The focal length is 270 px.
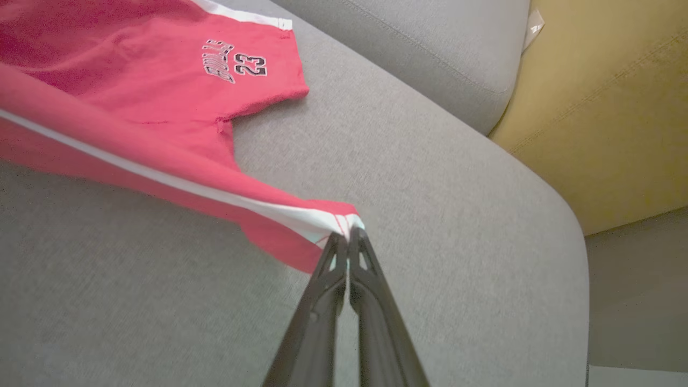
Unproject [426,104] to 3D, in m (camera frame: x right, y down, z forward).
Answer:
(0.115, -0.155, 0.368)

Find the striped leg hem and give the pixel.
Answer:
(344,223)

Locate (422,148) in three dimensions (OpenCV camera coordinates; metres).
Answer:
(0.092, -0.079, 0.314)

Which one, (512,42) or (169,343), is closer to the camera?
(169,343)

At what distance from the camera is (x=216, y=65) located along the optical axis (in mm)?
255

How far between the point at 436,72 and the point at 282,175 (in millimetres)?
415

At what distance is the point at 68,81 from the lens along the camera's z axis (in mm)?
198

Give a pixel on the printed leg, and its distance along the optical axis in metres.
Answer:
(236, 65), 0.266 metres

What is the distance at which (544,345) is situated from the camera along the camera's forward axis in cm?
27.2

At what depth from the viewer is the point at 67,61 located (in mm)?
200

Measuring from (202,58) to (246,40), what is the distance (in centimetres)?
6.2

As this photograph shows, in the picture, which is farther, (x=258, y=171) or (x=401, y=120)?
(x=401, y=120)

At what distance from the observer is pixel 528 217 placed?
338mm

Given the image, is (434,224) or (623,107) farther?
(623,107)

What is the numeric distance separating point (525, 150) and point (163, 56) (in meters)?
0.566

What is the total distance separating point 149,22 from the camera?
0.247m

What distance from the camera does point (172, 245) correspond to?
19.6cm

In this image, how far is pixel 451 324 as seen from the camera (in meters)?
0.242

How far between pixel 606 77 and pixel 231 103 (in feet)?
1.641
